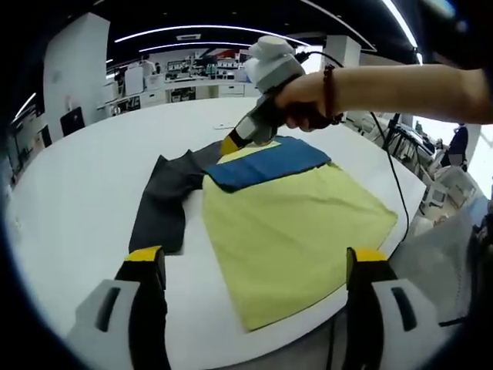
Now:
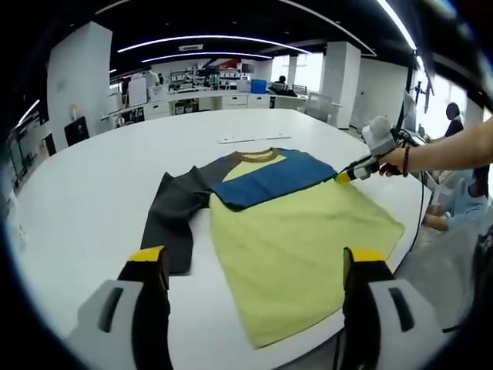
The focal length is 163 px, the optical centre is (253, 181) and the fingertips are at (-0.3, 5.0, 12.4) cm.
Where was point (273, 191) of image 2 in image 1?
[266, 174]
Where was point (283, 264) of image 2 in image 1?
[275, 246]
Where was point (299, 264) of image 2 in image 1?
[291, 246]
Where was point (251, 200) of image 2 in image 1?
[245, 182]
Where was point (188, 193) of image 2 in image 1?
[182, 175]
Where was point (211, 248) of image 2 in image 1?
[203, 228]
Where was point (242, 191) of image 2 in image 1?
[235, 173]
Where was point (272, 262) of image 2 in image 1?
[264, 243]
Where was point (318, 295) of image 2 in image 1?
[311, 278]
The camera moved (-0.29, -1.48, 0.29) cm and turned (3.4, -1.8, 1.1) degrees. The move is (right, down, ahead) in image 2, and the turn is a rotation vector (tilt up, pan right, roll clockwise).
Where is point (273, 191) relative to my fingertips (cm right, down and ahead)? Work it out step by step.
Same point in image 1: (266, 174)
Lens distortion: small
Without the rotation = (266, 174) rotated by (-3.4, 1.8, -1.1) degrees = (271, 183)
Parallax in y = 183 - 191 = -8 px, too small to triangulate
Depth by eye ~ 32.3 cm
Right of the camera = (x - centre x) * depth / focal length = (273 - 253) * 32.3 / 163 = 4.0 cm
Down from the camera = (y - centre y) * depth / focal length = (191 - 181) * 32.3 / 163 = 2.0 cm
From the fingertips = (right, down, depth) - fingertips = (4.0, 2.0, 32.3) - (-0.3, 5.0, 12.4) = (4.3, -3.0, 19.9) cm
Between the fingers? no
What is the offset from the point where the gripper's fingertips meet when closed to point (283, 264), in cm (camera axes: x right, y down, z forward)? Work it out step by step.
Same point in image 1: (275, 246)
Lens distortion: small
Without the rotation = (275, 246) rotated by (-3.4, 1.8, -1.1) degrees = (282, 257)
Parallax in y = 257 - 264 = -7 px, too small to triangulate
Depth by eye ~ 20.1 cm
Right of the camera ~ 4.1 cm
Down from the camera ~ 11.4 cm
From the fingertips = (right, down, depth) - fingertips = (4.1, 11.4, 20.1) - (-0.3, 5.0, 12.4) = (4.4, 6.4, 7.7) cm
Between the fingers? no
